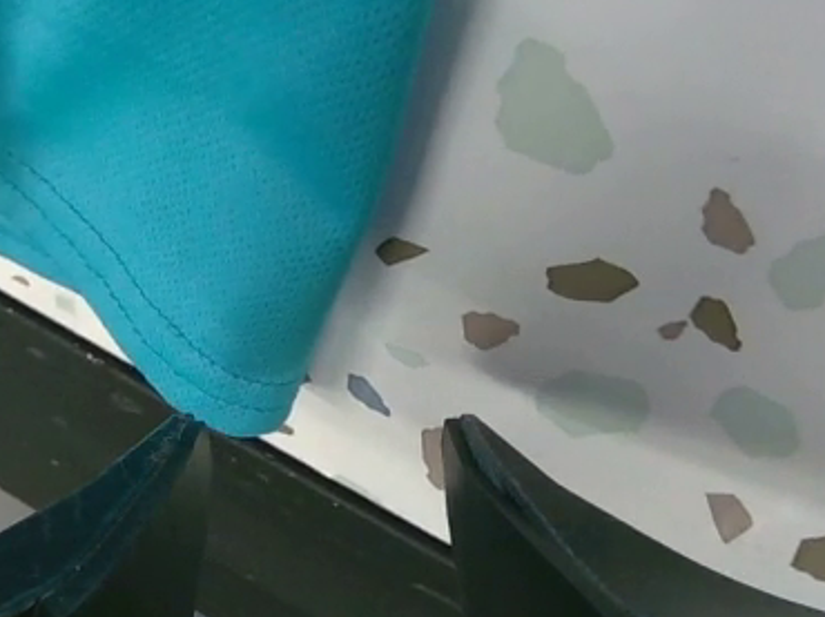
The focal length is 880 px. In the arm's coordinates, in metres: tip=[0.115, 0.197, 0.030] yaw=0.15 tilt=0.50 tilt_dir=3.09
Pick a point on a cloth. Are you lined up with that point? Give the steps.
Cloth: pixel (88, 23)
Spot straight below the gripper: (387, 335)
Error right in the picture ~ -0.048 m
Error up in the picture ~ 0.056 m
Picture right, in the arm's axes = (cos(yaw), sin(yaw)) = (cos(0.15), sin(0.15)) = (0.989, 0.149)
Picture up, in the arm's axes = (-sin(yaw), cos(yaw)) = (-0.149, 0.989)
Move = error right * picture right + error up * picture up = -0.048 * (0.989, 0.149) + 0.056 * (-0.149, 0.989) = (-0.056, 0.048) m
New position = tip + move = (0.115, 0.197) + (-0.056, 0.048) = (0.059, 0.245) m
Length of the move = sqrt((-0.056)**2 + 0.048**2) = 0.074 m
Lined up (within 0.02 m)? 0.074 >= 0.02, so no
